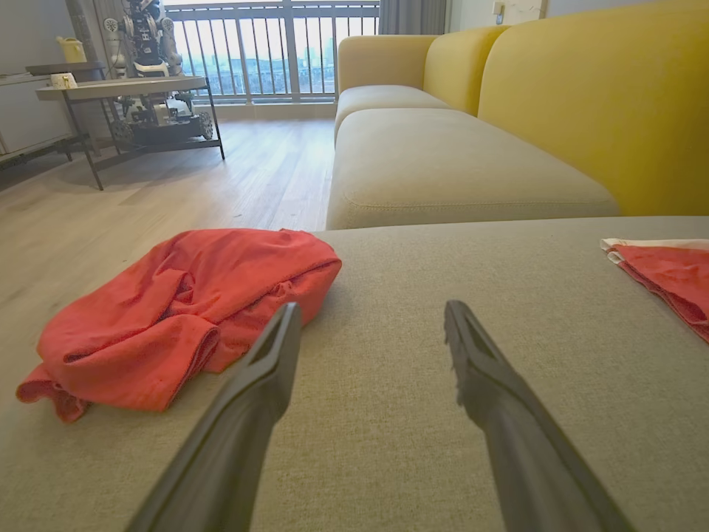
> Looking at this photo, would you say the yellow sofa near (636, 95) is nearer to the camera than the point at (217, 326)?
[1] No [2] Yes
[1] No
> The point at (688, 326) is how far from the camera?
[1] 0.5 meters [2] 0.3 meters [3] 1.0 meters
[2] 0.3 meters
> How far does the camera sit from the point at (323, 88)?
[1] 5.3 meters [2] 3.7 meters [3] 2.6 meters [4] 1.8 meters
[2] 3.7 meters
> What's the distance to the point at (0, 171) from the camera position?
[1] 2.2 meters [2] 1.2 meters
[1] 2.2 meters
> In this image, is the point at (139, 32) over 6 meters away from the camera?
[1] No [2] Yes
[1] No
